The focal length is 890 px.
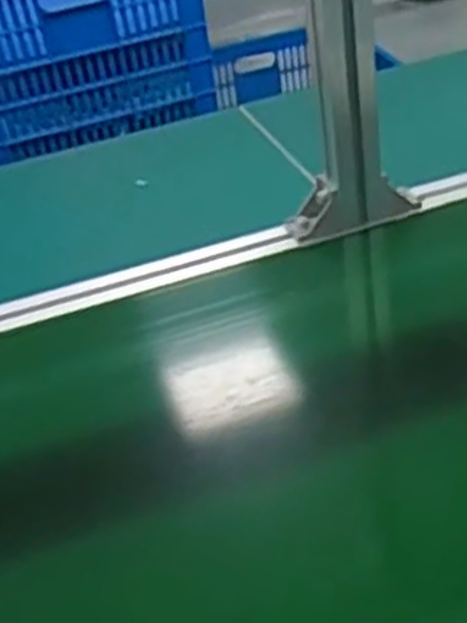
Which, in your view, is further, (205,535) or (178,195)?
(178,195)

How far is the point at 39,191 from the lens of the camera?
3.453 feet

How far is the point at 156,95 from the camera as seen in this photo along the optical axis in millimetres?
1599

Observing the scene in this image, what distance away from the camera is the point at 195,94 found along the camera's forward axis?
5.385 feet

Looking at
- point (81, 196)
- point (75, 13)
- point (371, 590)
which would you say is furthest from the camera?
point (75, 13)

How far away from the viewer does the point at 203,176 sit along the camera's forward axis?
1144 millimetres

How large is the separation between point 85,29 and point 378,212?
2.993ft

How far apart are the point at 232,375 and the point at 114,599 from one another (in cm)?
25.0

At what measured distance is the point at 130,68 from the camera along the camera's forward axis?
155.9 cm

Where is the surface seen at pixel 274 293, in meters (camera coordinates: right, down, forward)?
(0.037, -0.015, 0.803)

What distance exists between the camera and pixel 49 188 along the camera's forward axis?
1060mm

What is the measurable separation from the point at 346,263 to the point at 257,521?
287 millimetres

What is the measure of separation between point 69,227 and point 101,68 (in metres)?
0.55

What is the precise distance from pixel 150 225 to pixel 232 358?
0.35m

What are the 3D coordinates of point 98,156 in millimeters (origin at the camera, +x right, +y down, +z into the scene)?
(-153, -175, 1071)

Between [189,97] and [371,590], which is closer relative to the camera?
[371,590]

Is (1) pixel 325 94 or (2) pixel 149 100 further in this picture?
(2) pixel 149 100

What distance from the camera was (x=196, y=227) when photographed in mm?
1167

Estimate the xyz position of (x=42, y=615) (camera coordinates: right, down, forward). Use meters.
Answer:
(-0.179, 0.283, 0.821)

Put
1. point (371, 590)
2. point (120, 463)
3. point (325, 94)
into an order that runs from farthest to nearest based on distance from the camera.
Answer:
1. point (371, 590)
2. point (120, 463)
3. point (325, 94)

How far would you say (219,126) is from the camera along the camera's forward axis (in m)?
1.13

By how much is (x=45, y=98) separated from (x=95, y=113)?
85 millimetres

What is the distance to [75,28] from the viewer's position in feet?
4.96
